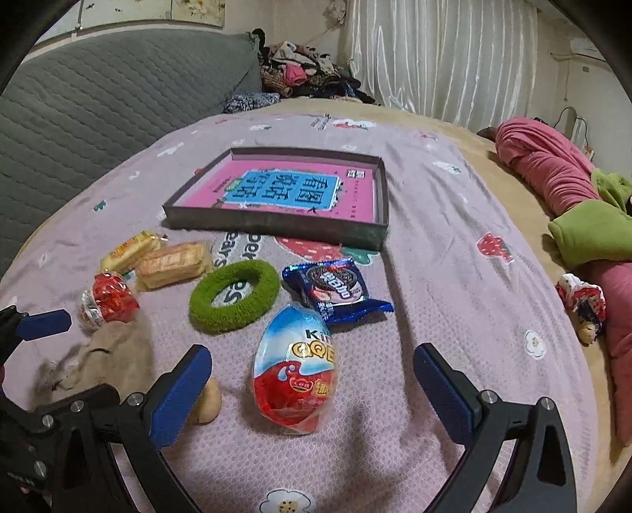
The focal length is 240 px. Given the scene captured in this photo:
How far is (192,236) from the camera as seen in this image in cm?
28.7

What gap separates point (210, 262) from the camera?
23.4 cm

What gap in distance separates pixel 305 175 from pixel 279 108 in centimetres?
90.9

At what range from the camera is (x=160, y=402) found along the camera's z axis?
6.3cm

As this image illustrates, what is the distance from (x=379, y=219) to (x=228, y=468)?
306mm

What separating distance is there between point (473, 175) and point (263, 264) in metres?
0.540

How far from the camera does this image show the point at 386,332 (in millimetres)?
187

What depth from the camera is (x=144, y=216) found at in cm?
31.4

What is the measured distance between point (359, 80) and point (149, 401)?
8.726 feet

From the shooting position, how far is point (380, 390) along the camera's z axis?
153 mm

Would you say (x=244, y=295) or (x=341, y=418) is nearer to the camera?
(x=341, y=418)

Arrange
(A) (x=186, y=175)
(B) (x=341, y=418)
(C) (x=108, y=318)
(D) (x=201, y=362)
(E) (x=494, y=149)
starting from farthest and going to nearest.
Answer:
(E) (x=494, y=149) > (A) (x=186, y=175) > (C) (x=108, y=318) > (B) (x=341, y=418) > (D) (x=201, y=362)

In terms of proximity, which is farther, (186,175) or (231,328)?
(186,175)

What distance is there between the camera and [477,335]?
0.178 m

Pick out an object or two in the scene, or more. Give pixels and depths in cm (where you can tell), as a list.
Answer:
- green knitted ring [234,296]
- small wrapped toy [582,304]
- blue-and-red egg-shaped sweet [296,367]: 11.4 cm
- blue Oreo packet [335,288]: 19.1 cm
- grey quilted headboard [99,103]

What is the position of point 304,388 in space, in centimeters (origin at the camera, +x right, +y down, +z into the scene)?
(-0.5, 5.6, 11.1)

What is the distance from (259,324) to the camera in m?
0.187

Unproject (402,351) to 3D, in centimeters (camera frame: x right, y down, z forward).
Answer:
(6.9, 5.9, 17.4)
